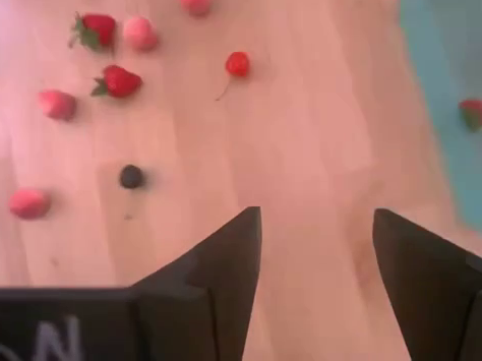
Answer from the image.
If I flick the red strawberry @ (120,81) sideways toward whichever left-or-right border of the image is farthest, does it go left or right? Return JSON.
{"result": "right"}

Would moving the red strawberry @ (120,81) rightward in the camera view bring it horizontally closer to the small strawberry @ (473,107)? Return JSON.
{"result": "yes"}

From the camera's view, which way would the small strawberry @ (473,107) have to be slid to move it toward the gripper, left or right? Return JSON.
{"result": "left"}

